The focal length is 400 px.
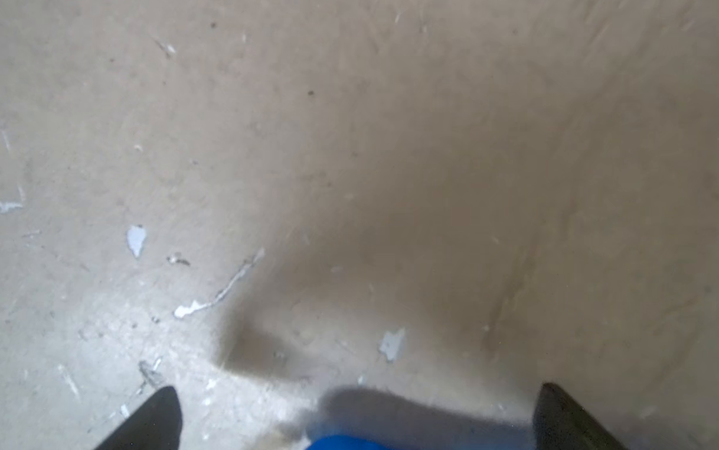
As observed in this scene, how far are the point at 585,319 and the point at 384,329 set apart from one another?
49 mm

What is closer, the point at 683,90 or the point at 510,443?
the point at 683,90

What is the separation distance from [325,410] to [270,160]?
64 mm

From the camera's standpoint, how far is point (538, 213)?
9.5cm

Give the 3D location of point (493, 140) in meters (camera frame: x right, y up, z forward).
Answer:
(0.031, 0.019, 0.092)

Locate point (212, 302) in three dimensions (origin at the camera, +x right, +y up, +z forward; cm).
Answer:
(-3.9, -1.9, 10.8)

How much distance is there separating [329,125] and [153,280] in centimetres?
6.1

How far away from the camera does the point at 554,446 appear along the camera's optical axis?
9.3cm

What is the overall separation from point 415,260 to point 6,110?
112 millimetres

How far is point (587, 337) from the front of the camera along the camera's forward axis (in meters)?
0.101

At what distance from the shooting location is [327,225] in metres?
0.100

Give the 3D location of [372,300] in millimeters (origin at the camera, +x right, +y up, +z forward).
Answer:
(3, -17, 103)

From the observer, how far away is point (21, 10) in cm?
9.4

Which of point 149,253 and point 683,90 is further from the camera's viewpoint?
point 149,253

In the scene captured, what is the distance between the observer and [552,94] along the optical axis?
3.47 inches

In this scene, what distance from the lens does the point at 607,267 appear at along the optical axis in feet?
0.315

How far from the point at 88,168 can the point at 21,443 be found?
0.083m

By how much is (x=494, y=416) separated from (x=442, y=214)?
5.1 centimetres

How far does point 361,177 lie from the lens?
3.79 inches

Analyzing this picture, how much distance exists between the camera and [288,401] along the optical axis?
112 mm
